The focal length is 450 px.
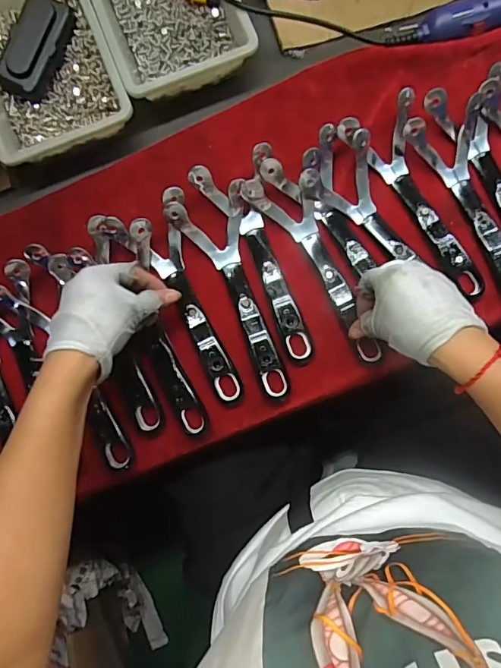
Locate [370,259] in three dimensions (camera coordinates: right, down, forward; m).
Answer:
(0.124, -0.077, 0.465)

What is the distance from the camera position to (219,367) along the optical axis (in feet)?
1.493

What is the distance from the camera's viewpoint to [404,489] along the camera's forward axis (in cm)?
42.5

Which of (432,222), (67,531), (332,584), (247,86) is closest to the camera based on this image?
(332,584)

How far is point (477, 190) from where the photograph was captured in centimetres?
48.1

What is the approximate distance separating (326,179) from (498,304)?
0.221m

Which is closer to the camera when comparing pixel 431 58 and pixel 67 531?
pixel 67 531

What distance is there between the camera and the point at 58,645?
2.400 feet

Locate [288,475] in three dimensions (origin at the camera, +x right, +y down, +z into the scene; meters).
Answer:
(0.047, 0.175, 0.559)

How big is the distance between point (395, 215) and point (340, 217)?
58mm

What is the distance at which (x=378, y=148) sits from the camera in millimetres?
488

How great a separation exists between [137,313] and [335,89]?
1.082 feet

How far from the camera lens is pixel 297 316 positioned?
1.507ft

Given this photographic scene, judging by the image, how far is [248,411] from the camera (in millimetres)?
466

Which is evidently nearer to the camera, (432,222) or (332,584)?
(332,584)

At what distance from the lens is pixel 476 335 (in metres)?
0.360

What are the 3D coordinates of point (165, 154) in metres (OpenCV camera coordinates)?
(-0.094, -0.198, 0.499)

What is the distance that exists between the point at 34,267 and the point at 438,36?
0.489 meters

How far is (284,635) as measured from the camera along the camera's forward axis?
228 mm

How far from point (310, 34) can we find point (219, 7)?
0.342 feet

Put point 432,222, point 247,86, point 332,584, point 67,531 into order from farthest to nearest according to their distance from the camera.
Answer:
point 247,86
point 432,222
point 67,531
point 332,584

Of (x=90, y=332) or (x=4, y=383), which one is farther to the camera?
(x=4, y=383)

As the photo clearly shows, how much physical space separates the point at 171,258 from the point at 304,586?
333mm
